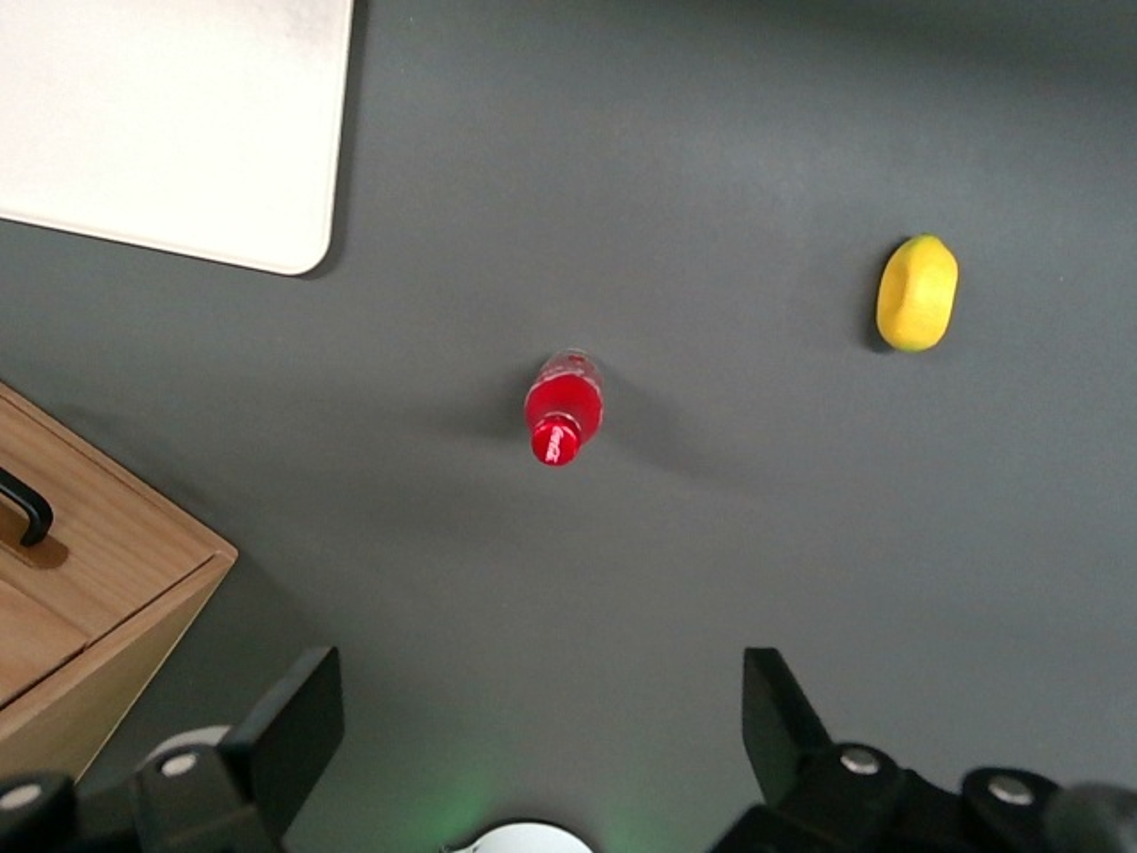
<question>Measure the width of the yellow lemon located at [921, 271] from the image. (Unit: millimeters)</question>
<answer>51 mm</answer>
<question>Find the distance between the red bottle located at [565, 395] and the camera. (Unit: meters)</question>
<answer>0.438 m</answer>
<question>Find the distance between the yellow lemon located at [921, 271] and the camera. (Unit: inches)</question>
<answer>19.6 in</answer>
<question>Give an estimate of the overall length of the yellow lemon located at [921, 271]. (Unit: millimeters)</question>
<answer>85 mm</answer>
